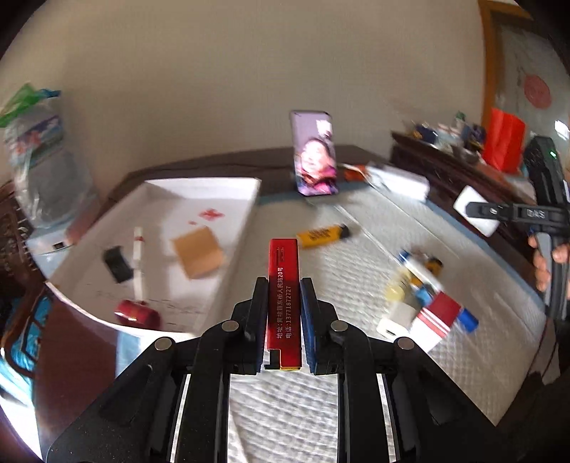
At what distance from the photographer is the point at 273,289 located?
116 mm

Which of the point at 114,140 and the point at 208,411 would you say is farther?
the point at 114,140

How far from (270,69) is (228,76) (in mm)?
142

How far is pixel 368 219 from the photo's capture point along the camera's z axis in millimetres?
349

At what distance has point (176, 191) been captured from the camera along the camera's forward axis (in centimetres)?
39.9

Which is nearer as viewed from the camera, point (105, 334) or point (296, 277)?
point (296, 277)

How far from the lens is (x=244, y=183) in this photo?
0.383 meters

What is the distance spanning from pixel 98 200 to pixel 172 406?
2.763ft

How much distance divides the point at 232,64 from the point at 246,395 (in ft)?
2.570

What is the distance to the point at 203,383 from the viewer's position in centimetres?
5.0

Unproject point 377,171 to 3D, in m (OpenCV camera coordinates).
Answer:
(0.210, -0.137, 0.436)

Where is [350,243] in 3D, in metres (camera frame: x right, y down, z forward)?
(0.095, 0.014, 0.296)

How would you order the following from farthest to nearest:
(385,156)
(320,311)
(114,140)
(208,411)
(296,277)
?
(385,156)
(114,140)
(296,277)
(320,311)
(208,411)

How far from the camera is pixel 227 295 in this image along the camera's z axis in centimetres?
22.0

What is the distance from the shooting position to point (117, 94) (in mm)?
447

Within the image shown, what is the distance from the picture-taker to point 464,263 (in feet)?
0.830

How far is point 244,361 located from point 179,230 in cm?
29.2
